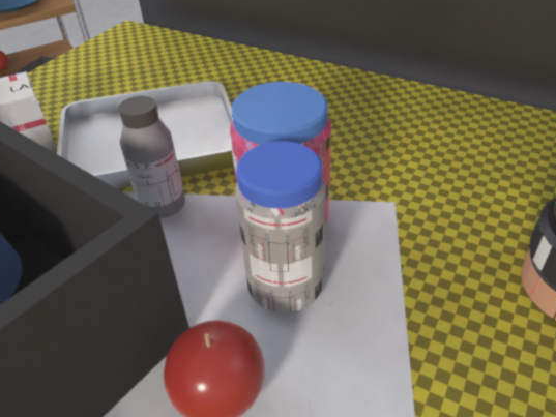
Question: How far from the camera would you say the point at x=532, y=27 is? Give it in millimeters.
Answer: Approx. 580 millimeters.

Question: Camera-to-bottle at x=150, y=156 range? Give it in millimeters.
Answer: Approx. 427 millimeters.

Question: How far does the point at x=97, y=408 sit from the jar at x=282, y=224? Give it in millimeters.
Answer: Approx. 164 millimeters.

Question: How far would I have to move to get from the point at x=309, y=110 to the bottle at x=150, y=156 in a straight line? Give it in millimeters.
Answer: Approx. 140 millimeters.

